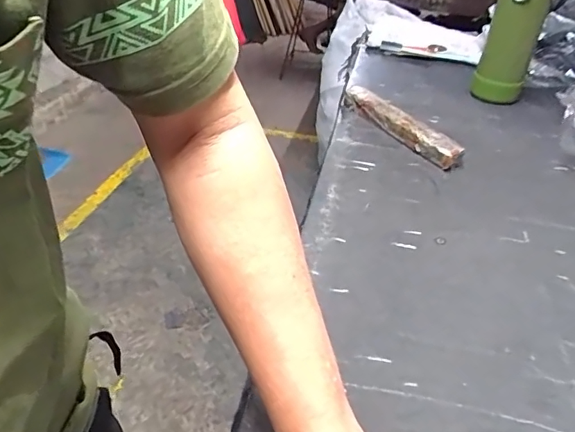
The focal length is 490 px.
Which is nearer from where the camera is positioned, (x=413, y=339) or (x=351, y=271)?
(x=413, y=339)

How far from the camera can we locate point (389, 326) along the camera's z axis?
1.523ft

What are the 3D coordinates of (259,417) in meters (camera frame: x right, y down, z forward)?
(-0.022, 0.153, 0.372)

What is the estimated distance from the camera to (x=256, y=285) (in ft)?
1.016

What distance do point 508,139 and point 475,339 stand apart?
1.762 feet

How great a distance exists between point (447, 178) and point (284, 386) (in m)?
0.516

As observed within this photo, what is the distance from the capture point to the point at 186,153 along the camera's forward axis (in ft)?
1.056

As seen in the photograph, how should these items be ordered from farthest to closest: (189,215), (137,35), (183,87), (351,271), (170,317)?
(170,317) → (351,271) → (189,215) → (183,87) → (137,35)

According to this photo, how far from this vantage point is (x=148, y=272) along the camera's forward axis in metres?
1.812

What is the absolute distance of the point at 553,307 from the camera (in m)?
0.504

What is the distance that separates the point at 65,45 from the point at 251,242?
0.153 metres

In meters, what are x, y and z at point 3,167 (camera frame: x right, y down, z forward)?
(-0.151, -0.026, 0.260)

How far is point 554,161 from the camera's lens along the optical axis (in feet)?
2.653

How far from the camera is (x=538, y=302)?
510mm

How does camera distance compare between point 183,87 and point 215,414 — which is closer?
point 183,87

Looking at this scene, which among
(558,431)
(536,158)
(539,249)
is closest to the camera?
(558,431)

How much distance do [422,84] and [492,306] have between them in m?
0.661

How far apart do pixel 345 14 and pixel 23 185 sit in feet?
5.653

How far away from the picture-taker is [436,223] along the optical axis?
2.028 ft

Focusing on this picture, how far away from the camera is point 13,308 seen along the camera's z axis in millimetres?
263

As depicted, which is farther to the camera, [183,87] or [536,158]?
[536,158]

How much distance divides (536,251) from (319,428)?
0.416 metres

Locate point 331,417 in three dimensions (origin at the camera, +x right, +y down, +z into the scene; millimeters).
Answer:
(27, 123, 300)
